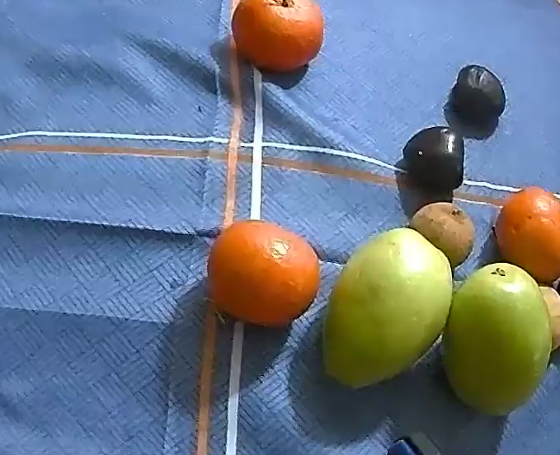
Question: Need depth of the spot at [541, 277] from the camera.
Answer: 18.0cm

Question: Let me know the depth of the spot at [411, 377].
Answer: 17.3cm

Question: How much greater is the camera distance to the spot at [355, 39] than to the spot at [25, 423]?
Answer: 8.8cm

